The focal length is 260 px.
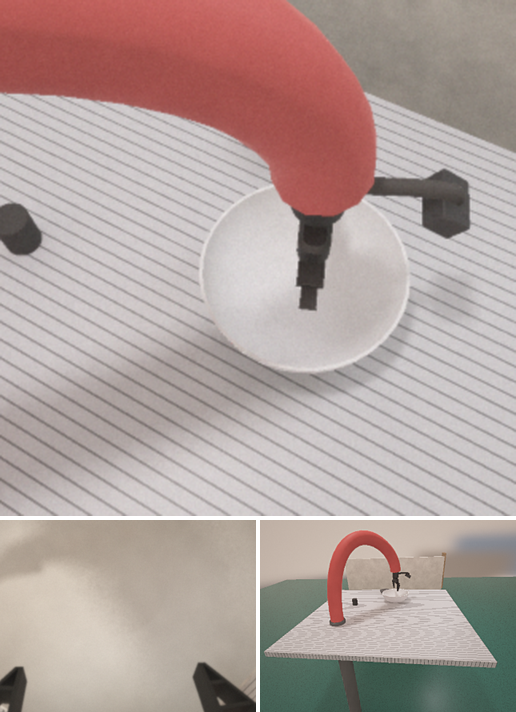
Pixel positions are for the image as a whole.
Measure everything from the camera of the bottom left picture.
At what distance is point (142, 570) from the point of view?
176 millimetres

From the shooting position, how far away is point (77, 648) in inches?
8.11

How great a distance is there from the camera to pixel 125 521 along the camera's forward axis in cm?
15.3

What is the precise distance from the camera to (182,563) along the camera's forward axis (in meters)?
0.174

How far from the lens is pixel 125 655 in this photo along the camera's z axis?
0.214 meters

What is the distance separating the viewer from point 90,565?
170 millimetres
